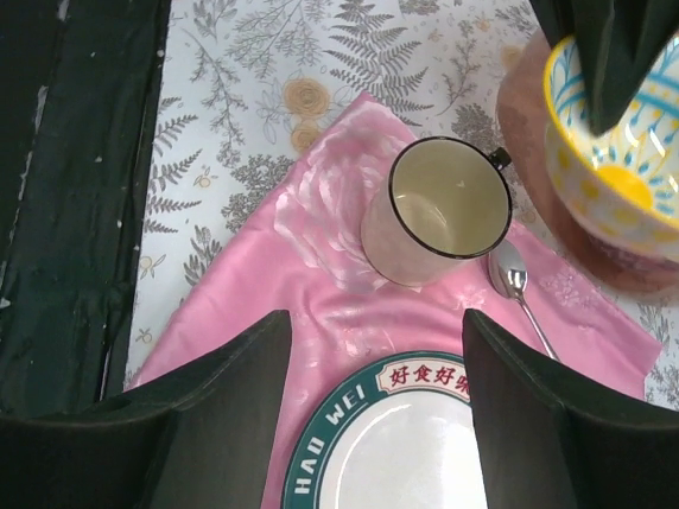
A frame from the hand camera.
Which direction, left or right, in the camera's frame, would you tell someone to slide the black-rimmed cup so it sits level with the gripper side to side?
Left
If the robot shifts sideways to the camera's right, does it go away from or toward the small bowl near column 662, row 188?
Toward
